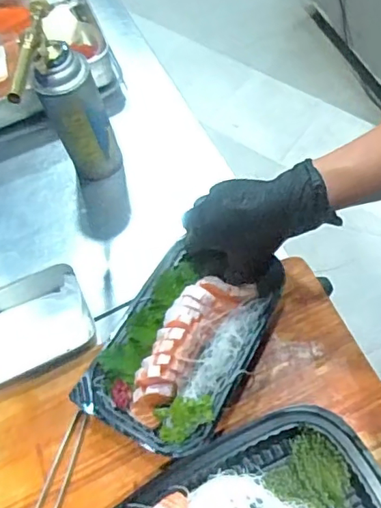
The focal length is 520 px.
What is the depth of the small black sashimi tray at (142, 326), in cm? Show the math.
Opposite edges: (275, 258), (158, 454)
Real span ≈ 22.4 cm
Span in the image = √((275 − 158)² + (454 − 258)²) = 228 px
Depth = focal length × real span / span in the image = 520 × 22.4 / 228 = 51.1 cm
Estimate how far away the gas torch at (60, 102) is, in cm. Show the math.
Opposite edges: (22, 37), (119, 171)
Real span ≈ 18.7 cm
Span in the image = √((119 − 22)² + (171 − 37)²) = 165 px
Depth = focal length × real span / span in the image = 520 × 18.7 / 165 = 58.9 cm
